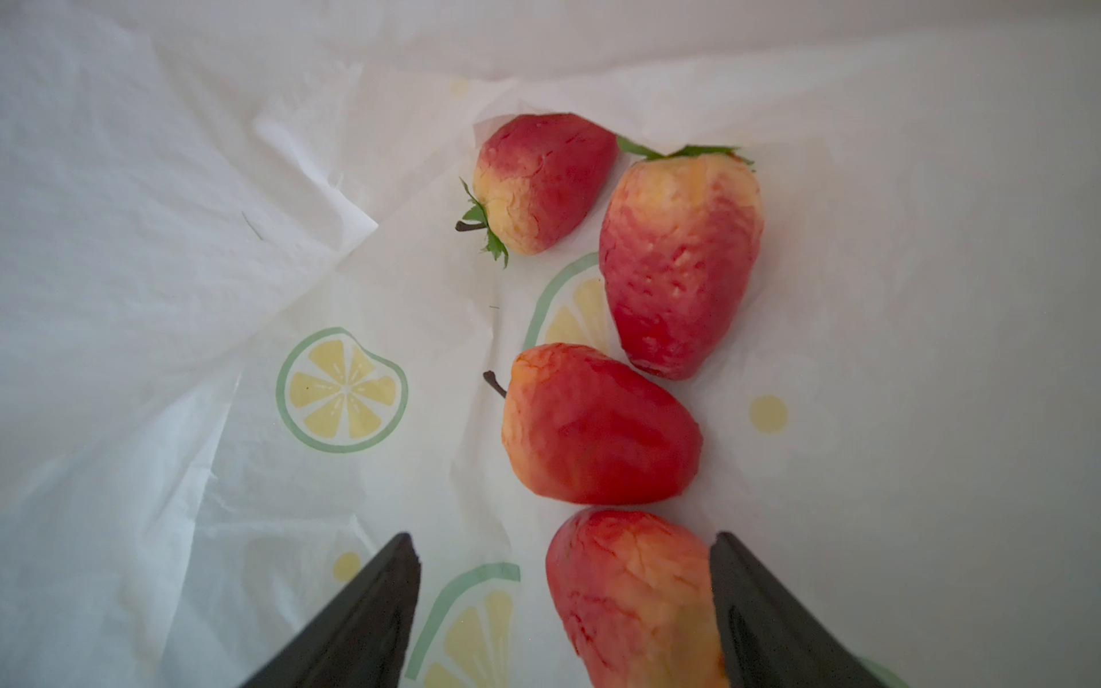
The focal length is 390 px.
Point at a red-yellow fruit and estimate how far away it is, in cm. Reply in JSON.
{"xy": [602, 440], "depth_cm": 12.9}
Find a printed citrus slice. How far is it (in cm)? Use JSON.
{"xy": [460, 651], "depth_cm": 17.5}
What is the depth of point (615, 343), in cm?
16.5
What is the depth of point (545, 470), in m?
0.132
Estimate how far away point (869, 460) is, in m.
0.115
